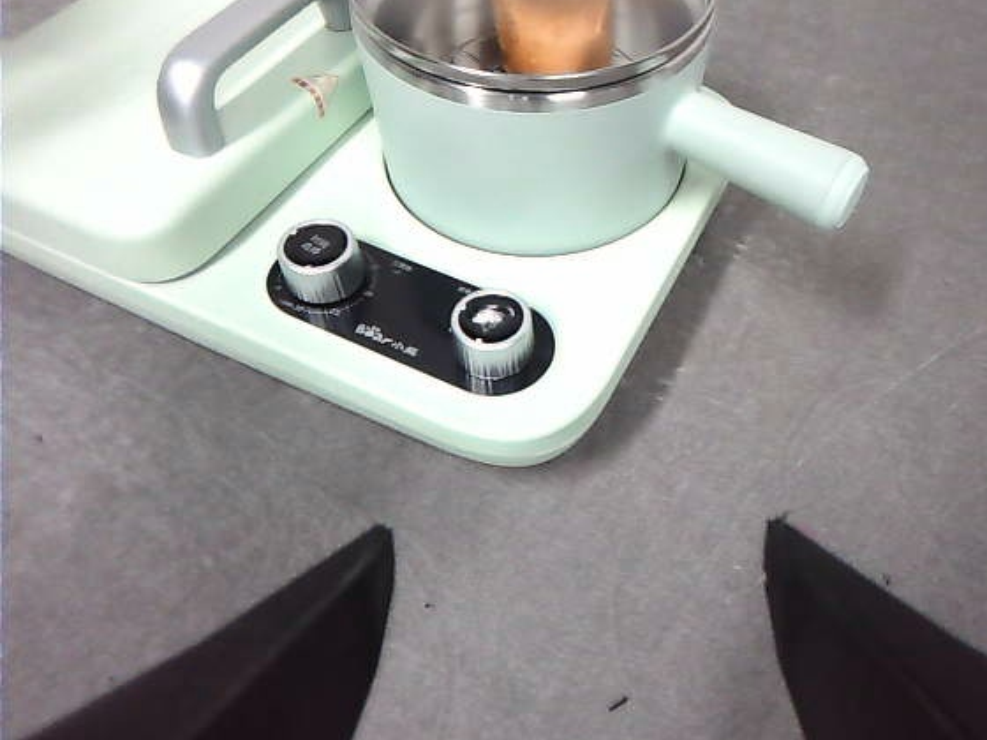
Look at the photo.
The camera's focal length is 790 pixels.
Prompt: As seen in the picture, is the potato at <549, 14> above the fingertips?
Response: yes

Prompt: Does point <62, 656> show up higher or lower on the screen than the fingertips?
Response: lower

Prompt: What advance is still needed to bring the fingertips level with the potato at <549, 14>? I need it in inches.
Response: about 10.2 inches

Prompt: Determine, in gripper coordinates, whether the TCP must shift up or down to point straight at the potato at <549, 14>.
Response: up

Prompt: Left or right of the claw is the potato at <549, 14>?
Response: left

